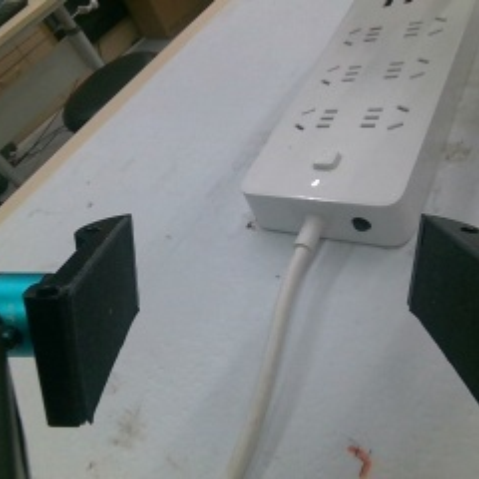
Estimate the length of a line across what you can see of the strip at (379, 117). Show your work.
Real size ≈ 9.0 cm
Edge pixels: (300, 91), (444, 140)
Apparent size = √((444 - 300)² + (140 - 91)²) = 152 px
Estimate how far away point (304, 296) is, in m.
0.21
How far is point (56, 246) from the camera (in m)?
0.33
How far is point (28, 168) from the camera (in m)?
2.05
